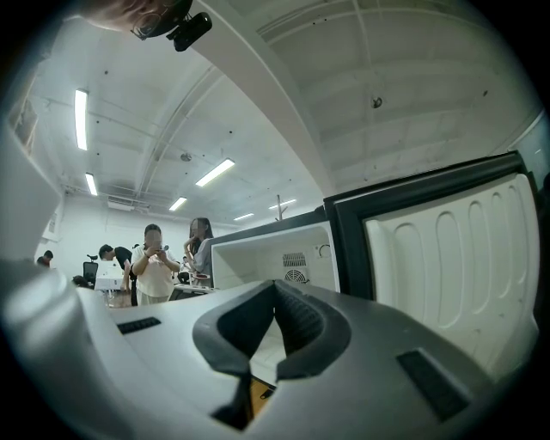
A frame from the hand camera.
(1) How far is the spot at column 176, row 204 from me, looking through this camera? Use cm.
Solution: Roughly 363.8 cm.
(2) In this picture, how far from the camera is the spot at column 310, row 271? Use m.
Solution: Roughly 0.398 m.
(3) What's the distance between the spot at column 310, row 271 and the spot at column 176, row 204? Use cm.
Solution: Roughly 470.4 cm.
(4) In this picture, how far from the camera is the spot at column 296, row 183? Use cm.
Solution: Roughly 494.0 cm.
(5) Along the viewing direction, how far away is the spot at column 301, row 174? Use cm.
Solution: Roughly 436.4 cm.
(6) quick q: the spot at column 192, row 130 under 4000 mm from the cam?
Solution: Yes.
